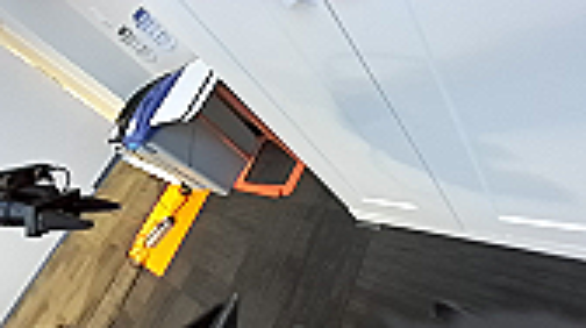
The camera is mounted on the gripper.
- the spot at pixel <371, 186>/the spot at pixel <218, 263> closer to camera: the spot at pixel <371, 186>
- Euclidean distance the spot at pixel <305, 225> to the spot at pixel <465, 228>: 67 cm
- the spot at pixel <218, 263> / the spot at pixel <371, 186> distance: 99 cm
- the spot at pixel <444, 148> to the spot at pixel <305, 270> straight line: 83 cm
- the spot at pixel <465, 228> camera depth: 92 cm
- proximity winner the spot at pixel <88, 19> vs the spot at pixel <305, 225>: the spot at pixel <305, 225>
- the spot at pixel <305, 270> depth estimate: 126 cm
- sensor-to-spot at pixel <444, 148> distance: 63 cm
